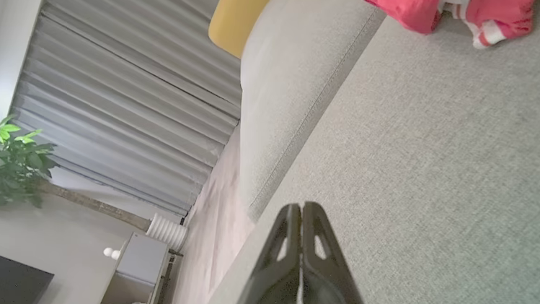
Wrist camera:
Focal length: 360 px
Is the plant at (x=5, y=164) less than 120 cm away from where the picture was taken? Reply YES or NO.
NO
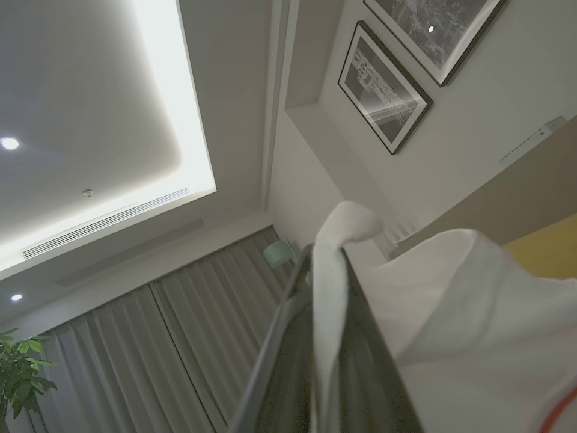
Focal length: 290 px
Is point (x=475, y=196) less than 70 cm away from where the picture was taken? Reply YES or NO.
NO
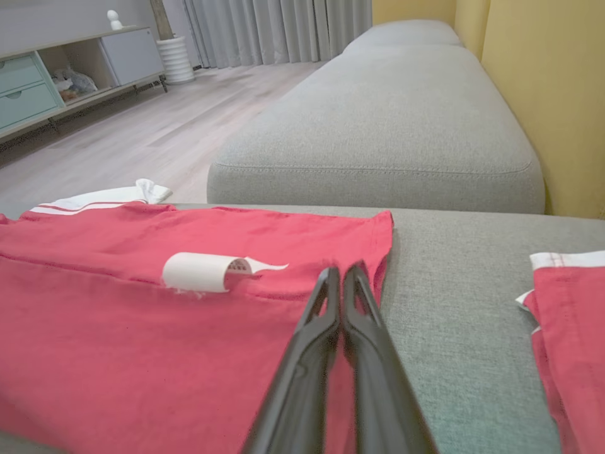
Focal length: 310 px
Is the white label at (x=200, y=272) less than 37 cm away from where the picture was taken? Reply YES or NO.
YES
